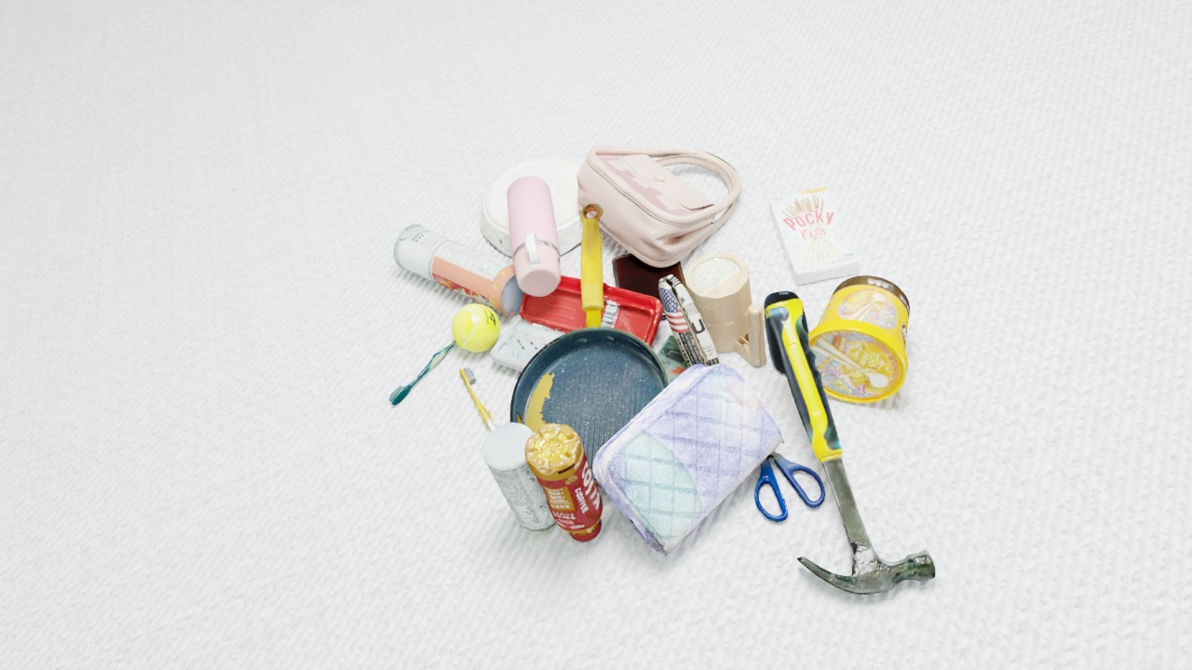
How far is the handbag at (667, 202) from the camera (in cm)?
123.5
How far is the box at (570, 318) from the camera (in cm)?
112.7
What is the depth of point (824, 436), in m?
0.90
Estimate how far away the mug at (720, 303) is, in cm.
106.7
